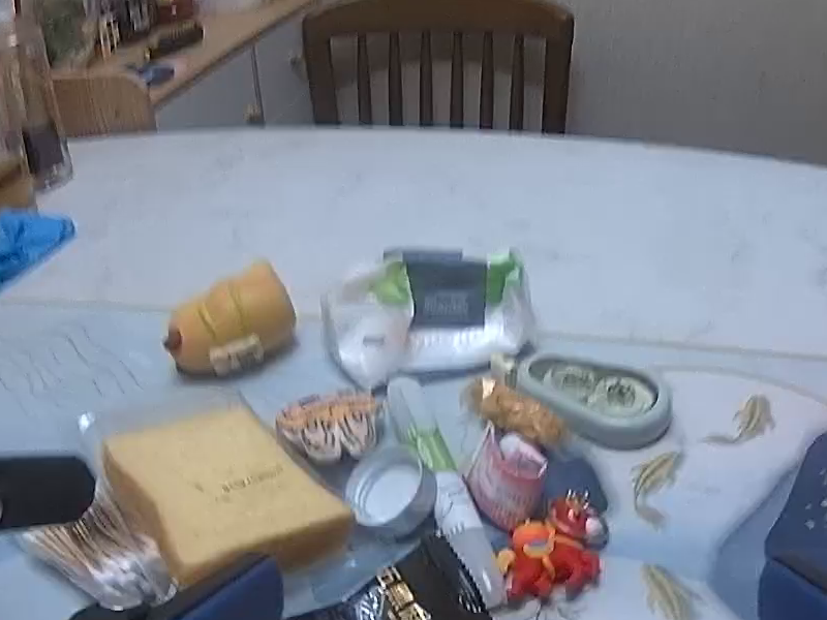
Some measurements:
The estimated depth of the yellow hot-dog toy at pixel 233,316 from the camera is 15.6 in.
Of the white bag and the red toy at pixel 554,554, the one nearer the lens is the red toy.
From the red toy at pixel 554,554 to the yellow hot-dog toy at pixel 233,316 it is 8.6 in.
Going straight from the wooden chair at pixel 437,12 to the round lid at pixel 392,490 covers 41.2 in.
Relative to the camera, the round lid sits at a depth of 12.9 in.
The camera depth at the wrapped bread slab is 12.1 in.
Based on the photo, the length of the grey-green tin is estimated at 3.2 in.
